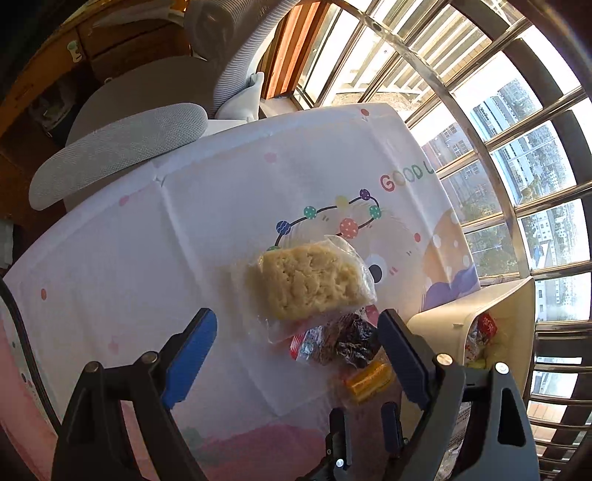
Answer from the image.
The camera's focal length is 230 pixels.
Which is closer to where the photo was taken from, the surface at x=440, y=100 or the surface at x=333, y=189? The closer one is the surface at x=333, y=189.
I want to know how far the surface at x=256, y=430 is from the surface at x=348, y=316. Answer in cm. About 14.2 centimetres.
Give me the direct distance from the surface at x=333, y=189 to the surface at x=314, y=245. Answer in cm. My estimate is 7.6 centimetres.
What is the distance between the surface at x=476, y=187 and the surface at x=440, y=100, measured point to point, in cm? Approximately 16.7 centimetres.
